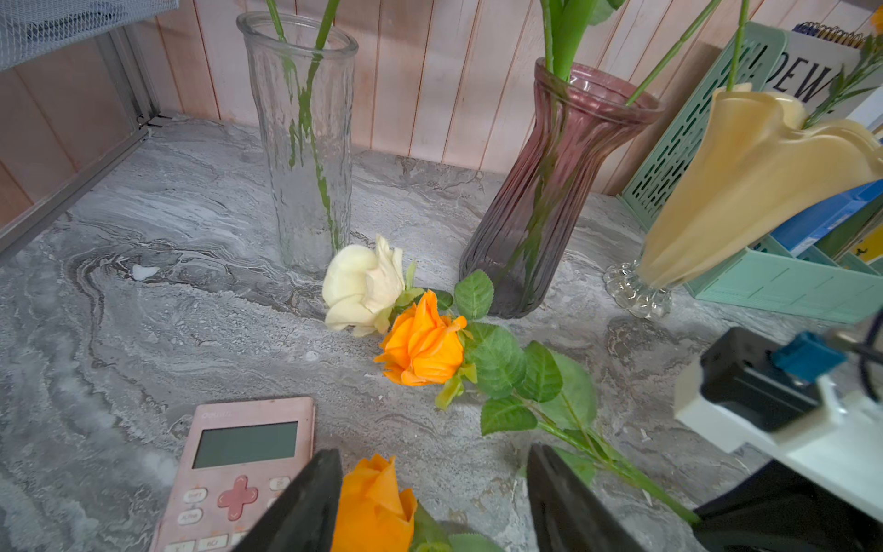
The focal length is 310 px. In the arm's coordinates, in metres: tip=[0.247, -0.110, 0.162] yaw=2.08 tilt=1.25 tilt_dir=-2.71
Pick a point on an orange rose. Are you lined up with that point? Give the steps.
Orange rose: at (421, 346)
Where the gripper would land, going straight down: (394, 518)
Error right in the image ≈ 0.005 m
Error up in the image ≈ 0.077 m
Image right, in the arm's axes = (cos(yaw), sin(yaw)) = (cos(2.08), sin(2.08)) = (-0.487, 0.873)
Image up, in the arm's axes = (-sin(yaw), cos(yaw)) = (-0.873, -0.487)
Move = error right * image right + error up * image up = 0.005 * (-0.487, 0.873) + 0.077 * (-0.873, -0.487) = (-0.070, -0.033) m
Goal = tip + move = (0.247, -0.110) + (-0.070, -0.033) = (0.177, -0.143) m
Distance to move = sqrt((-0.070)^2 + (-0.033)^2) = 0.077 m
Lined up (within 0.02 m)? 0.077 >= 0.02, so no
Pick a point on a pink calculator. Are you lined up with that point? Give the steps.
Pink calculator: at (249, 441)
Where the gripper would land, going straight down: (394, 518)
Error right in the image ≈ -0.097 m
Error up in the image ≈ 0.042 m
Image right, in the arm's axes = (cos(yaw), sin(yaw)) = (cos(2.08), sin(2.08)) = (-0.487, 0.873)
Image up, in the arm's axes = (-sin(yaw), cos(yaw)) = (-0.873, -0.487)
Move = error right * image right + error up * image up = -0.097 * (-0.487, 0.873) + 0.042 * (-0.873, -0.487) = (0.011, -0.105) m
Goal = tip + move = (0.247, -0.110) + (0.011, -0.105) = (0.258, -0.215) m
Distance to move = sqrt(0.011^2 + (-0.105)^2) = 0.106 m
Lined up (within 0.02 m)? 0.106 >= 0.02, so no
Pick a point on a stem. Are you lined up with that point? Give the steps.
Stem: at (734, 70)
Where the gripper would land, going straight down: (394, 518)
Error right in the image ≈ 0.253 m
Error up in the image ≈ 0.283 m
Image right, in the arm's axes = (cos(yaw), sin(yaw)) = (cos(2.08), sin(2.08)) = (-0.487, 0.873)
Image up, in the arm's axes = (-sin(yaw), cos(yaw)) = (-0.873, -0.487)
Move = error right * image right + error up * image up = 0.253 * (-0.487, 0.873) + 0.283 * (-0.873, -0.487) = (-0.370, 0.083) m
Goal = tip + move = (0.247, -0.110) + (-0.370, 0.083) = (-0.123, -0.027) m
Distance to move = sqrt((-0.370)^2 + 0.083^2) = 0.379 m
Lined up (within 0.02 m)? 0.379 >= 0.02, so no
